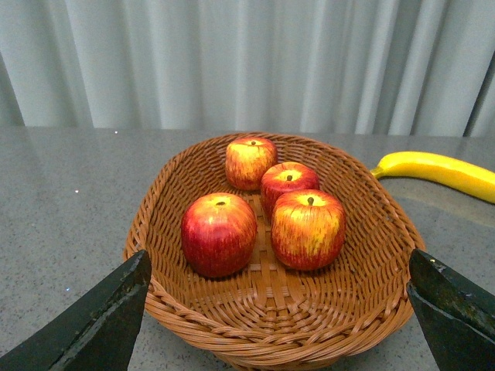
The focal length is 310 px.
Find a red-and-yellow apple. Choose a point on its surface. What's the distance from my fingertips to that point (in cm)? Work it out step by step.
Where the fingertips would meet: at (274, 255), depth ≈ 10.2 cm
Red-and-yellow apple: at (219, 226), depth ≈ 25.5 cm
Ahead = object depth - fingertip depth = 25.5 - 10.2 = 15.3 cm
Right of the fingertips ≈ -3.2 cm
Down from the fingertips ≈ 0.8 cm
Distance = √(ahead² + right² + down²) = √(15.3² + (-3.2)² + 0.8²) = 15.7 cm
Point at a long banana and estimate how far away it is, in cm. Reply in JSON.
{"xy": [468, 178], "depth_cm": 43.7}
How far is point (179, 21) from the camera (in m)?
0.591
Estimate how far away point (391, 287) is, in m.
0.226
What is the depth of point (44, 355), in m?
0.059
